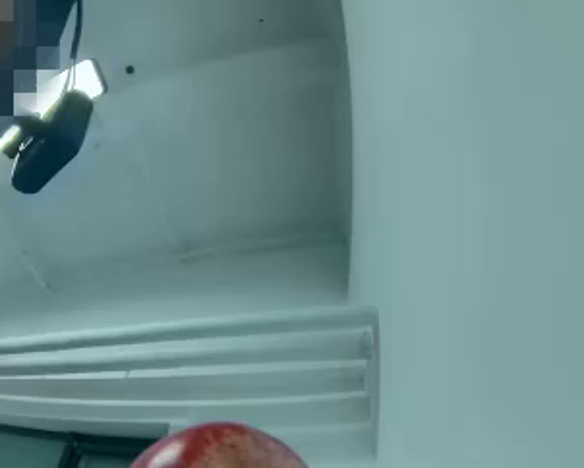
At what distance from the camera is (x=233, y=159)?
2239 millimetres

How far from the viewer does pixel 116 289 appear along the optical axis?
85.74 inches

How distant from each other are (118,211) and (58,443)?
2.005 meters

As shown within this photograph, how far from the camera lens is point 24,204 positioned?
6.722 feet

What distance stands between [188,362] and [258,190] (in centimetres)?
147.7

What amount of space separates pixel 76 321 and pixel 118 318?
1.466 ft

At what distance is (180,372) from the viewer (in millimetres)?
1381

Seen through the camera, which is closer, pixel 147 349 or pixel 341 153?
pixel 147 349

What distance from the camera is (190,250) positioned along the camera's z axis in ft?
8.170

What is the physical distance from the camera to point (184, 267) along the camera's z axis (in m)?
2.321

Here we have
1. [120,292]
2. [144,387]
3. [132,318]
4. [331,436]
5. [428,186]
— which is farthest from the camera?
[120,292]

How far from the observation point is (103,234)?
2.337 metres

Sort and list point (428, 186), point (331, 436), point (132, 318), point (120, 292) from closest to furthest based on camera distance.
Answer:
point (428, 186), point (331, 436), point (132, 318), point (120, 292)

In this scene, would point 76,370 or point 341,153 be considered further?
point 341,153

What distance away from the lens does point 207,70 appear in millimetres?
1930

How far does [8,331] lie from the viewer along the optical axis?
1.850 meters

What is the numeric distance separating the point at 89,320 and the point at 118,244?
781 mm

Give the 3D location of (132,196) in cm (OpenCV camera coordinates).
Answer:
(-127.4, -37.5, 224.5)

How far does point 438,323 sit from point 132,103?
2247 millimetres

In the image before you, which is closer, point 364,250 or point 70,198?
point 364,250

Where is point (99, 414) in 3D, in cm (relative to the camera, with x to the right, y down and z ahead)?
(-113.5, 102.6, 124.5)

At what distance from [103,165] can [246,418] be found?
2151 millimetres

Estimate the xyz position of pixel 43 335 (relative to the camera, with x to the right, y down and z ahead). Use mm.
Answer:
(-1361, 472, 1170)
